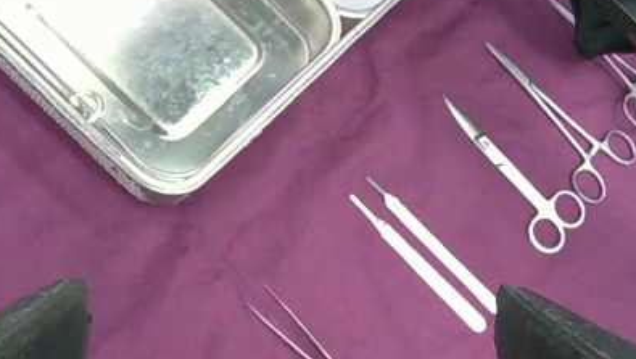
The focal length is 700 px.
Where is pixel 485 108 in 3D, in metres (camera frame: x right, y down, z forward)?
(0.120, -0.050, 0.504)

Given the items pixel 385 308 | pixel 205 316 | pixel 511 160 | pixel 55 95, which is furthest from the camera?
pixel 511 160

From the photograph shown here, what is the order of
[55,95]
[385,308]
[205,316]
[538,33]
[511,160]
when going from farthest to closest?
[538,33]
[511,160]
[385,308]
[205,316]
[55,95]

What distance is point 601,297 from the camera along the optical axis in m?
0.488

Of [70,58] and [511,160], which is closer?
[70,58]

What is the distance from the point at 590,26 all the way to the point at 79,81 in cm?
35.2

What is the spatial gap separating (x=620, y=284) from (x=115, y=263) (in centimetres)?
34.7

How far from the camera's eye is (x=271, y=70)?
0.461 metres

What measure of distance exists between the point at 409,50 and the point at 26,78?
261 millimetres

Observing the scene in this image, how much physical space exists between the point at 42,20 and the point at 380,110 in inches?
8.84

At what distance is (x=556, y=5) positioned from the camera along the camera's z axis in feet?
1.787

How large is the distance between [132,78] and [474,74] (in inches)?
9.45

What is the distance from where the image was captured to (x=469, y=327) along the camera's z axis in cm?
45.5

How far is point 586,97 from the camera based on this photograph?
53.0 centimetres

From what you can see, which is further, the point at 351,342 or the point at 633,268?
the point at 633,268

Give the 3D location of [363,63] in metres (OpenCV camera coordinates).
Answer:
(0.031, -0.080, 0.487)

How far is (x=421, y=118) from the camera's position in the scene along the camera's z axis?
19.16 inches

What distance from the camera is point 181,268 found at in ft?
1.360

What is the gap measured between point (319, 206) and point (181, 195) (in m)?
0.110

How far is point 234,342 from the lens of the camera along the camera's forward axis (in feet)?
1.349

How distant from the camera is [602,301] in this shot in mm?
487

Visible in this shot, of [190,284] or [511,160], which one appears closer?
[190,284]

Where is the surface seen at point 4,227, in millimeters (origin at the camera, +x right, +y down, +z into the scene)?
(-181, 28, 395)
